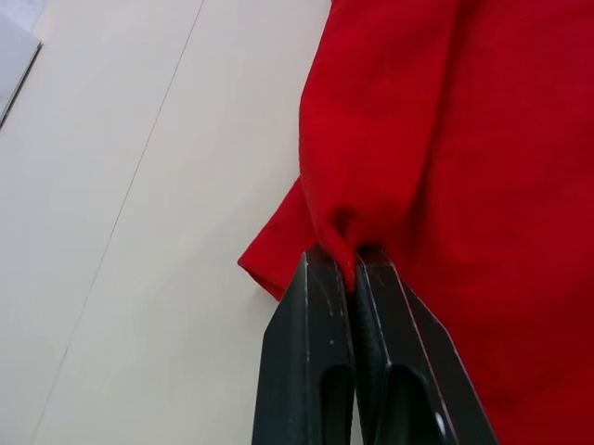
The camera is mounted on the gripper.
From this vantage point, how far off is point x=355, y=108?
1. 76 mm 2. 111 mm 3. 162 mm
2.

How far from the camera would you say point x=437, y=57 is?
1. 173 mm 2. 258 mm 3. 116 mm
3.

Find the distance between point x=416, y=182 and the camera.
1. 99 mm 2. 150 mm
1.

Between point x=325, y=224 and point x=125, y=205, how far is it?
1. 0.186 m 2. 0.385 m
1.

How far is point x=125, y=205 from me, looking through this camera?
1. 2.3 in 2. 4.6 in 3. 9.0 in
3.

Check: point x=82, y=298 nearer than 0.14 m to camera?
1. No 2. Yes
1.

